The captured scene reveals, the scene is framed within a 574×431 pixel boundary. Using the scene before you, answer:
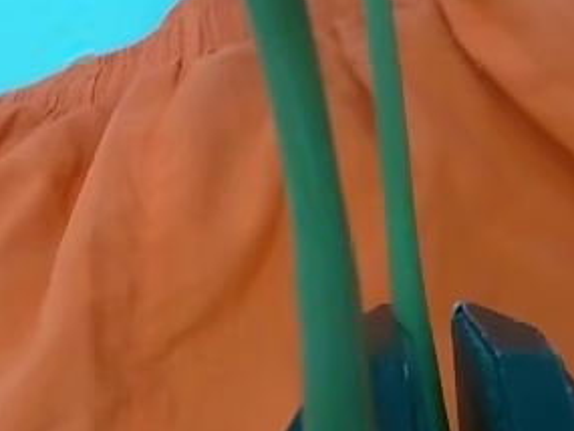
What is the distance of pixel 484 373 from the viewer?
75mm

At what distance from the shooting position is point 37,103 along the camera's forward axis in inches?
9.47

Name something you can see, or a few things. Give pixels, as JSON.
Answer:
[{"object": "green wire", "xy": [311, 311]}]

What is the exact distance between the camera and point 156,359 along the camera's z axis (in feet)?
0.602

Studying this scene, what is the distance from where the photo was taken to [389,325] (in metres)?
0.087

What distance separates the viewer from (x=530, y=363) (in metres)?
0.074
